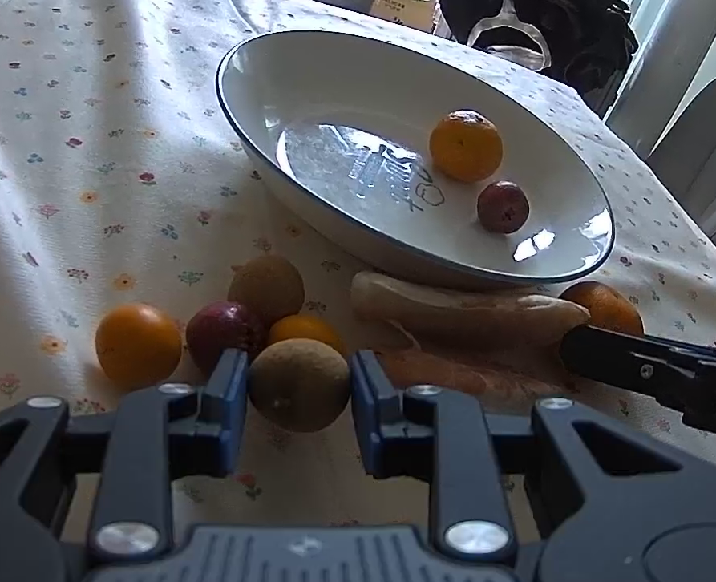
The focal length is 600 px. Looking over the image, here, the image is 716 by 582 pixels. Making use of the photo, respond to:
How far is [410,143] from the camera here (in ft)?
1.09

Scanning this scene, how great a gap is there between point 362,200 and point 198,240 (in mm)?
86

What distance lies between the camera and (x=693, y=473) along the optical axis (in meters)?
0.07

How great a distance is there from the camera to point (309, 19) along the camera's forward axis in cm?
45.4

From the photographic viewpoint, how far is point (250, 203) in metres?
0.26

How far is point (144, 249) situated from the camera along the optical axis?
21.2 cm

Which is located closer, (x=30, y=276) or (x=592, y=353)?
(x=30, y=276)

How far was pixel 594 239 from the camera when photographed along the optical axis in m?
0.27

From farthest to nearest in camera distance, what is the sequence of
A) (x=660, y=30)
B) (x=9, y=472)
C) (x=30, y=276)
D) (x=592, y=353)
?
(x=660, y=30)
(x=592, y=353)
(x=30, y=276)
(x=9, y=472)

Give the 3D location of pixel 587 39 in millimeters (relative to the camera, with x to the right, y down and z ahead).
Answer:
(494, -510, 1106)

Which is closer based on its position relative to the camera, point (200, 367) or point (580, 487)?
point (580, 487)

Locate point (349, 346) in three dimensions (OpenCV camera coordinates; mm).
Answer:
(-3, 20, 217)

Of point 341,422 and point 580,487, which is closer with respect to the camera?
point 580,487

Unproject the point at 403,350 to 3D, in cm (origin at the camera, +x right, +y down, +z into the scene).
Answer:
(1.7, 2.2, 21.9)

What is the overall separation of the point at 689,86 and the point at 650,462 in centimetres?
138.2

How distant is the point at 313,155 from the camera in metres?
0.29

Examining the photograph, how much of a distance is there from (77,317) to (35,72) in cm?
17.2

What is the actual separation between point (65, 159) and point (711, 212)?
1064mm

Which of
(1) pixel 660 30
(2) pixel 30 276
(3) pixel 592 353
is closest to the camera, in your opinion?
(2) pixel 30 276

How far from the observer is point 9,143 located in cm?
22.6

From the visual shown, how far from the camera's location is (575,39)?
3.631 feet

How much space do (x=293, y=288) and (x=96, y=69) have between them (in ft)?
0.64

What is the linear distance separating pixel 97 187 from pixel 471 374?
0.17 m
